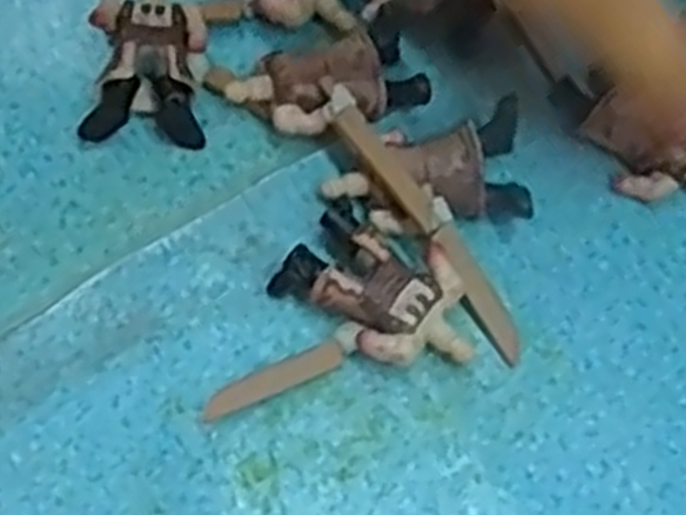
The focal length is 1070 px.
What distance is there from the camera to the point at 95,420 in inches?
12.00

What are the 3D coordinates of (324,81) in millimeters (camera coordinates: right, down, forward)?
(-6, -54, 335)

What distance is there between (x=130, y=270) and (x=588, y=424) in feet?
0.47

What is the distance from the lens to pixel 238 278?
0.33 metres

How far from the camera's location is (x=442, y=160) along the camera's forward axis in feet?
1.07

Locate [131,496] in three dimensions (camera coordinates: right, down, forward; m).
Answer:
(-0.059, 0.067, 0.296)

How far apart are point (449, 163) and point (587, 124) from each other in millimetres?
51

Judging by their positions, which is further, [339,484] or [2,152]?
[2,152]

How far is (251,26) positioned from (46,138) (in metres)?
0.08

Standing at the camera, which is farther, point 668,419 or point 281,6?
point 281,6

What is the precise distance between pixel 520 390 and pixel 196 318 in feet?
0.32

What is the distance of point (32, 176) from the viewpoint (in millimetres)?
337

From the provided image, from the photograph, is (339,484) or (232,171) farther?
(232,171)

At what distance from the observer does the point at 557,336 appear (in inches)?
12.82

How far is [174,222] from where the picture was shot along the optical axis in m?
0.33

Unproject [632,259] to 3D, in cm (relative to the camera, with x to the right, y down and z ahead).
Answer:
(9.0, 0.1, 33.9)

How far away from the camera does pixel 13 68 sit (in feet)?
1.16

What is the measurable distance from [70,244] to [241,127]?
0.07 metres

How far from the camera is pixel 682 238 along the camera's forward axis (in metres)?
0.34

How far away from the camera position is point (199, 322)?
0.32 metres

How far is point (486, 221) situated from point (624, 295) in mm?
48
